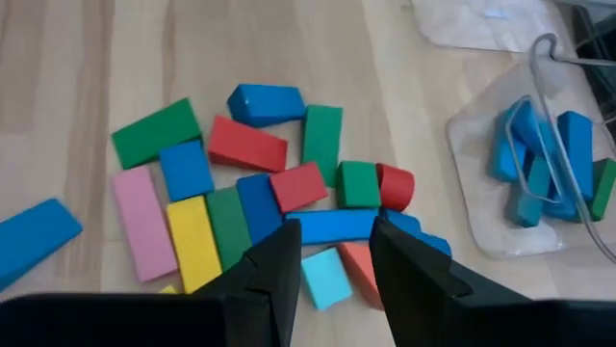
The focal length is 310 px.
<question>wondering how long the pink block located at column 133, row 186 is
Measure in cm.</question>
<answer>7.5 centimetres</answer>
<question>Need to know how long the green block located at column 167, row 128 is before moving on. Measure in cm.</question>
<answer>6.3 centimetres</answer>
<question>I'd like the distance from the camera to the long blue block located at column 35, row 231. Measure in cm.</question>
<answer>19.3 centimetres</answer>
